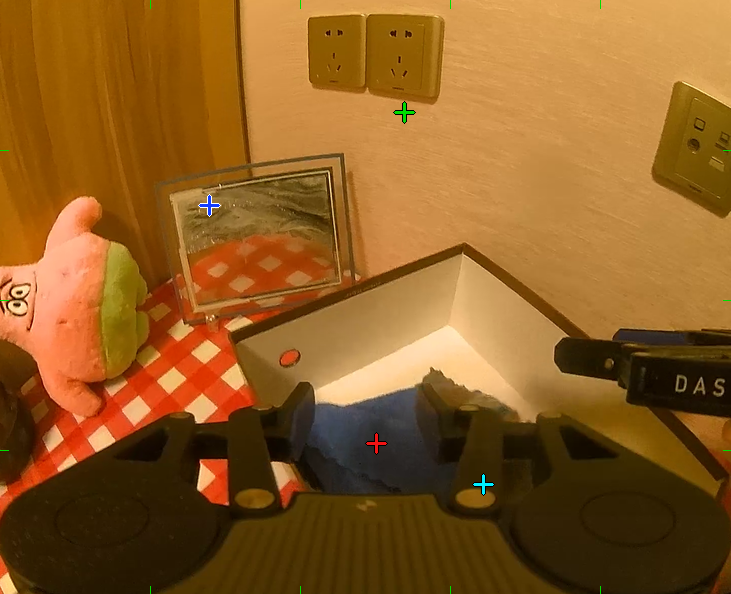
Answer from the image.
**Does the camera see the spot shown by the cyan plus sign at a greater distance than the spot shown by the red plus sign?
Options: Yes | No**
No

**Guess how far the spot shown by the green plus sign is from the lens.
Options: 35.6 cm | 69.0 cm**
35.6 cm

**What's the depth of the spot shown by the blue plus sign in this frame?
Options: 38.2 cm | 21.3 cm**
38.2 cm

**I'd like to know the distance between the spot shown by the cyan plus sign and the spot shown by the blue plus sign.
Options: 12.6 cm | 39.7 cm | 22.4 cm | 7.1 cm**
39.7 cm

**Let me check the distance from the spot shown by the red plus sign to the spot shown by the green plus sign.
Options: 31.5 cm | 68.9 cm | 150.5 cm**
31.5 cm

